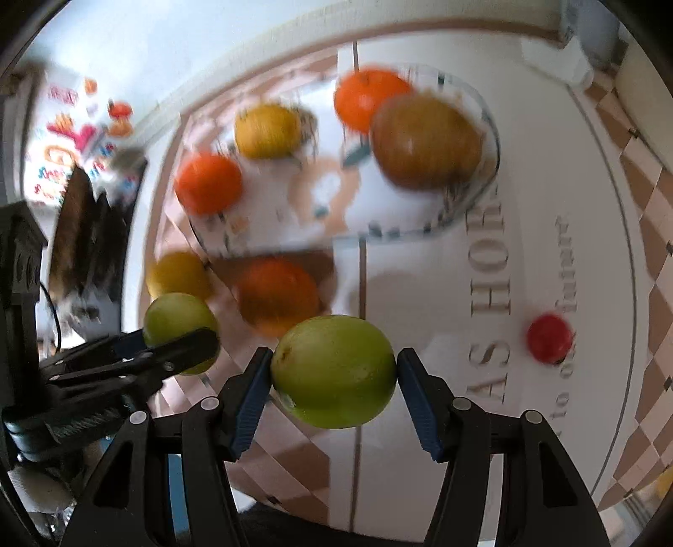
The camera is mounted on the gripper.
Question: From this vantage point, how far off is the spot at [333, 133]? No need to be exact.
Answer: around 19 centimetres

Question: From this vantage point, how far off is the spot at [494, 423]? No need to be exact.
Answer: around 6 centimetres

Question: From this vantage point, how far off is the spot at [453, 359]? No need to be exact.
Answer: around 15 centimetres

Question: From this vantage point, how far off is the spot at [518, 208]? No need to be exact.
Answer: around 14 centimetres

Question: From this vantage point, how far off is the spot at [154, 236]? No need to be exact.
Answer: around 30 centimetres

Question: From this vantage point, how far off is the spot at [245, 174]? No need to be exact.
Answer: around 23 centimetres

